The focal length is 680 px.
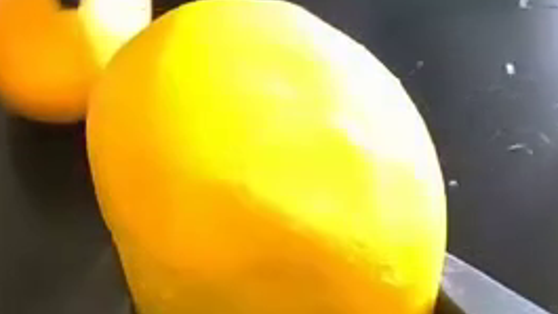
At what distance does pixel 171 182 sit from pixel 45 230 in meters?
0.140

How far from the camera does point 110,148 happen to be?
85mm

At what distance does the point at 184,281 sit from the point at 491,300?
0.038 meters

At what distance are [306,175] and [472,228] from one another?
156 mm

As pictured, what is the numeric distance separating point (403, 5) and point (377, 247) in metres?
0.253

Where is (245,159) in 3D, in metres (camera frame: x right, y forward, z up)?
(-0.004, 0.078, 0.000)

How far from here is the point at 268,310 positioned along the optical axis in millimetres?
77

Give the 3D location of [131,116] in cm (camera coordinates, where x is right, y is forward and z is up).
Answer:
(-1.8, 8.4, 0.5)

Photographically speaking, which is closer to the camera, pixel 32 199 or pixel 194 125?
pixel 194 125

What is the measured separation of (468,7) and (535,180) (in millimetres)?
109

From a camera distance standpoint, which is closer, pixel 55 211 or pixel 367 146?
pixel 367 146

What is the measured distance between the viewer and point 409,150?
3.39 inches

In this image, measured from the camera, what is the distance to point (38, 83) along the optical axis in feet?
0.692

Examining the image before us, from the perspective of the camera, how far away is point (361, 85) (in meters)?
0.087

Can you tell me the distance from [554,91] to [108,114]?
231mm

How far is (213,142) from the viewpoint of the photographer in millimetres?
79

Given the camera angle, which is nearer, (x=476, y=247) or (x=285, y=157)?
(x=285, y=157)

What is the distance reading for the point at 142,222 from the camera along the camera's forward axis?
80mm

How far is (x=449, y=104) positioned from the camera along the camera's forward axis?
0.266m

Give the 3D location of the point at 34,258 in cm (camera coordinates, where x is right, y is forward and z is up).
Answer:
(-7.2, 19.7, -3.0)

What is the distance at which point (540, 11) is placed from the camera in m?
0.320
